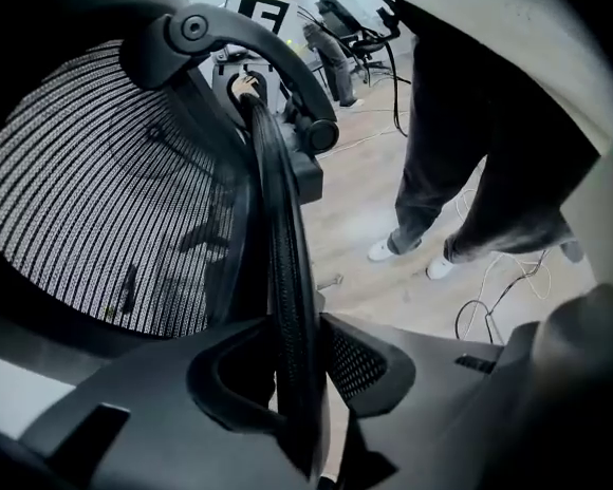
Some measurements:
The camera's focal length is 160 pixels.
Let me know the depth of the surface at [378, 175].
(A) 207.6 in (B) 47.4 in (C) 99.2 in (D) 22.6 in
B
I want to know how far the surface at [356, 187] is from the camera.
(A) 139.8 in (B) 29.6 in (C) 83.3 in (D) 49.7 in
D
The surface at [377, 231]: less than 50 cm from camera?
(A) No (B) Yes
A
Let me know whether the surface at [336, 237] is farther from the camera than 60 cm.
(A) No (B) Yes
B
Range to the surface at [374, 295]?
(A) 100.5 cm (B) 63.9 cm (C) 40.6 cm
A
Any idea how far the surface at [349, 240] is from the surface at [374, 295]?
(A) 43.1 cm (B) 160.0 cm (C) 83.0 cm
A
